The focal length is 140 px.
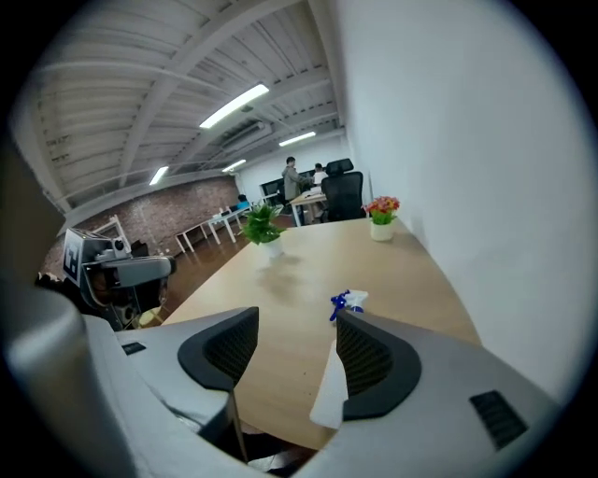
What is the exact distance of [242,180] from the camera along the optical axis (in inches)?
311.93

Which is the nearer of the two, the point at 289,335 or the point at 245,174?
the point at 289,335

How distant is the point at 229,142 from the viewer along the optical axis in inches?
183.58

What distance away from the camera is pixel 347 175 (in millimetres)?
1832

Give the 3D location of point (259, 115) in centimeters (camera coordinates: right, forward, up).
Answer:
(-127.4, 373.6, 420.6)

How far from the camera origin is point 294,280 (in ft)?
2.039

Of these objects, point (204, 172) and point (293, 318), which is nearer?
point (293, 318)

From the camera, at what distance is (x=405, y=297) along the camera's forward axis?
15.15 inches

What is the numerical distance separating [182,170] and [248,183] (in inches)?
146.85

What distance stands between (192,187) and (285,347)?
907.1 cm

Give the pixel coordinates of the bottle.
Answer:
(355, 300)

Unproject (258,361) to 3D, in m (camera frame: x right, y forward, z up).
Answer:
(-0.110, 0.317, -0.347)

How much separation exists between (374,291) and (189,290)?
3.879m

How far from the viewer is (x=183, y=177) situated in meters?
5.611

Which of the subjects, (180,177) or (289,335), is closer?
(289,335)

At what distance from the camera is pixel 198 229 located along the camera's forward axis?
265.92 inches

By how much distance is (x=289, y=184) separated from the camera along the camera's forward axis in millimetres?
3806

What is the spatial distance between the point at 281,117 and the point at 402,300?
253.58 inches
